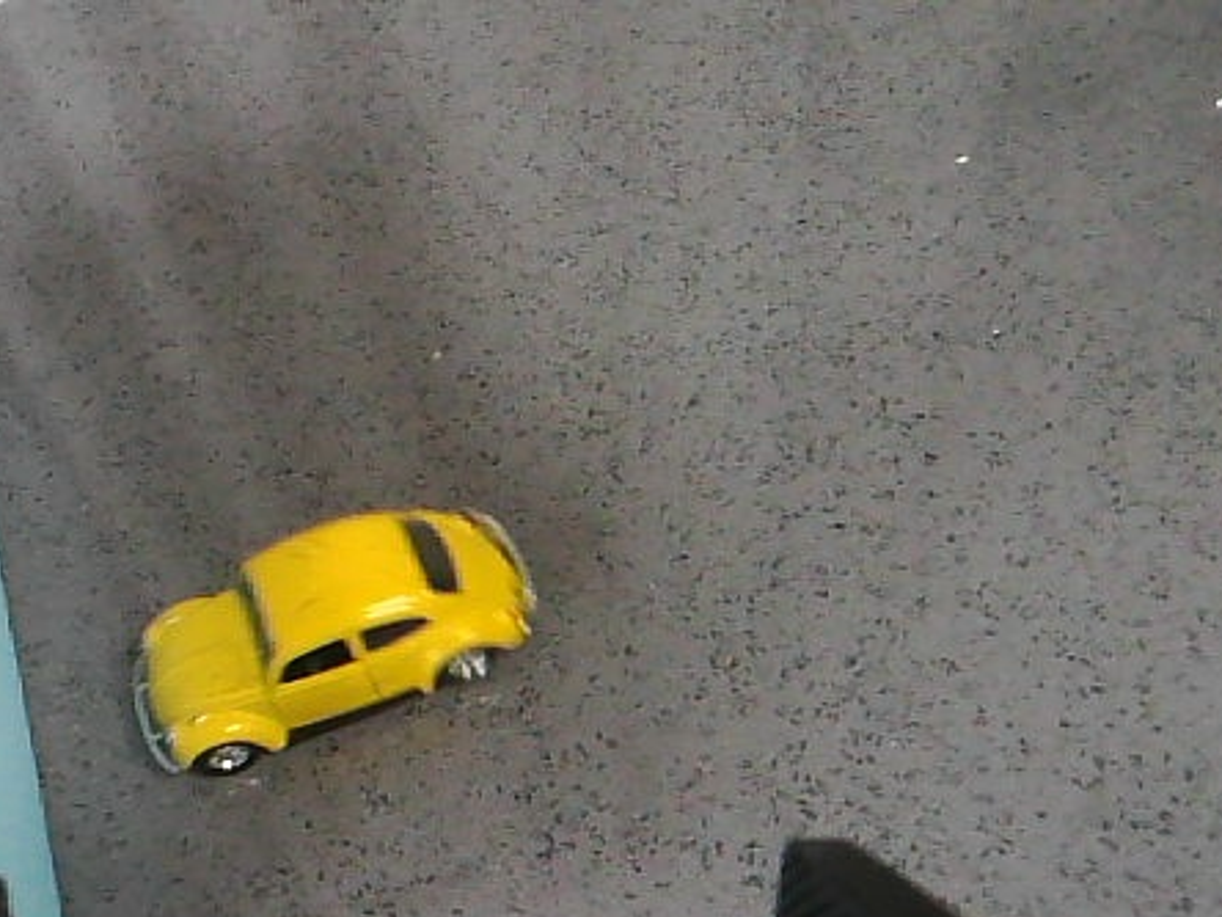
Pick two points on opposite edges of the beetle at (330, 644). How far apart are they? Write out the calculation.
True size: about 5.0 cm
Opposite edges: (289, 534), (356, 712)
Apparent size = sqrt((356 - 289)^2 + (712 - 534)^2) = 190 px
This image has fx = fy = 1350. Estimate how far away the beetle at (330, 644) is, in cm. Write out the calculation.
Distance from the camera = focal length * true size / apparent size = 1350 * 5.0 / 190 = 35.5 cm
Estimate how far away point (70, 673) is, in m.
0.40
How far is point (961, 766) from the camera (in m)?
0.33
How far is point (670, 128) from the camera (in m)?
0.49
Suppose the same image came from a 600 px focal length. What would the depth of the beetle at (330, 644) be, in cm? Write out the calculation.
Distance from the camera = focal length * true size / apparent size = 600 * 5.0 / 190 = 15.8 cm
